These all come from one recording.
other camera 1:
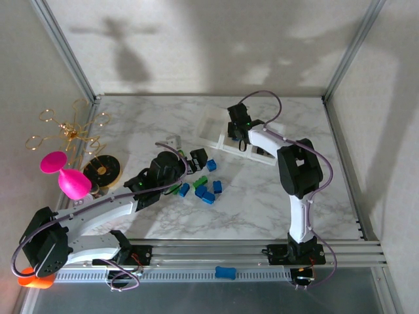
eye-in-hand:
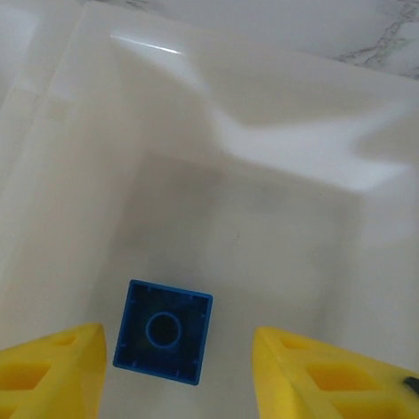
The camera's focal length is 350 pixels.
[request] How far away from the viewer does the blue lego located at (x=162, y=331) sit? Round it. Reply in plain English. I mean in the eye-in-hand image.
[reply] Measured from the camera, the blue lego located at (x=162, y=331) is 13 cm away.
